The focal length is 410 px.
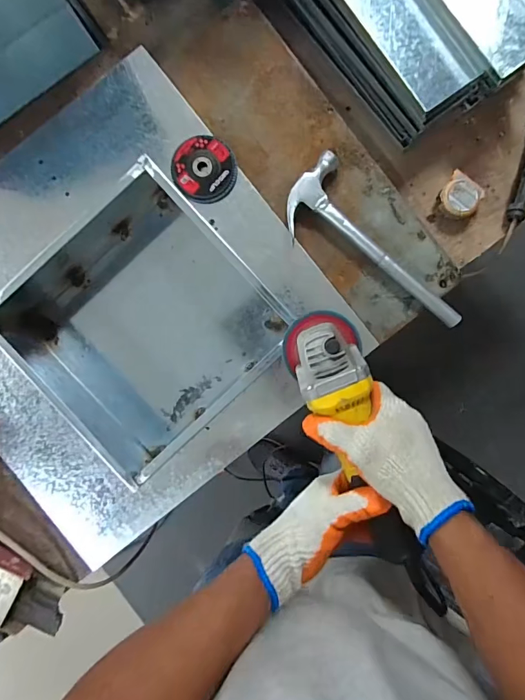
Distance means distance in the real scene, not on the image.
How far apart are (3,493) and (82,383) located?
0.711 feet

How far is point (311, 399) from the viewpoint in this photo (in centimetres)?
42.1

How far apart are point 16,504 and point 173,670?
17.88 inches

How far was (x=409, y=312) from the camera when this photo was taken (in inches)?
23.47

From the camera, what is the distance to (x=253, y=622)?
392 millimetres

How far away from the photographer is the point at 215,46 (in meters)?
0.58

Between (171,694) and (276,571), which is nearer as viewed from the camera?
(171,694)

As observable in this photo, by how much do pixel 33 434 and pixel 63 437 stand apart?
0.149 feet

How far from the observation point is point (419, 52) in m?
0.51

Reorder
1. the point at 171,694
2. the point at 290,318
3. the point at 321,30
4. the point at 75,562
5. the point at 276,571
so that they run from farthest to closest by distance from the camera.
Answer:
the point at 75,562, the point at 321,30, the point at 290,318, the point at 276,571, the point at 171,694

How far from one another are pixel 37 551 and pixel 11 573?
39 millimetres

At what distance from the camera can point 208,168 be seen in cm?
59.8

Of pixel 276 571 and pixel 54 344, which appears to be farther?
pixel 54 344

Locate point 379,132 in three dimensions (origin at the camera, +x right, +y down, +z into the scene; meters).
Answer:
(0.179, -0.333, 0.596)

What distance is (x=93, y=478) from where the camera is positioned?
2.166 feet

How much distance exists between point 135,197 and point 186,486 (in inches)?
17.21

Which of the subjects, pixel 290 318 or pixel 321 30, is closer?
pixel 290 318

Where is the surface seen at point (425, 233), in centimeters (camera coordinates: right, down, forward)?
(24.5, -17.6, 58.7)

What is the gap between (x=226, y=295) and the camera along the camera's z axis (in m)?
0.62

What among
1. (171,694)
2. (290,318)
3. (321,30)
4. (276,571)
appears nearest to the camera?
(171,694)

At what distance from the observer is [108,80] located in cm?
62.0

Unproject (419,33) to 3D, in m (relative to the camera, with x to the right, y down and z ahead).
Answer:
(0.210, -0.423, 0.511)

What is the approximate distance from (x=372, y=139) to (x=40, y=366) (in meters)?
0.60
